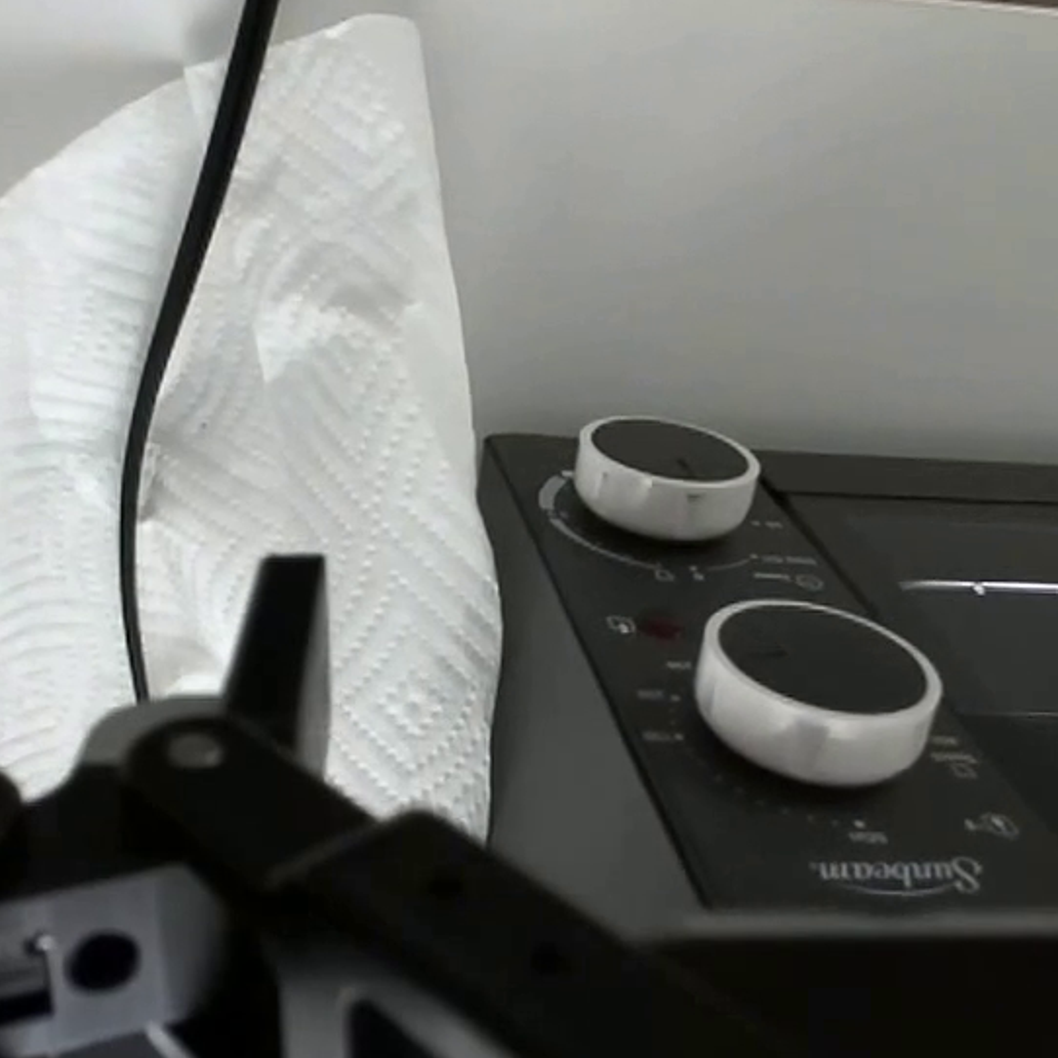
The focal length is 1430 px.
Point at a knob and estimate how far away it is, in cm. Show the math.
Location: (818, 691)
Edges: (696, 662), (930, 724)
Span in the image = sqrt((930 - 696)**2 + (724 - 662)**2) = 242 px
Real span ~ 4.1 cm
Distance = focal length * real span / span in the image = 1430 * 4.1 / 242 = 24.2 cm
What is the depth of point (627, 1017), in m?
0.08
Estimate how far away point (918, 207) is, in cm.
40.5
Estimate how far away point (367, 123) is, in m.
0.34
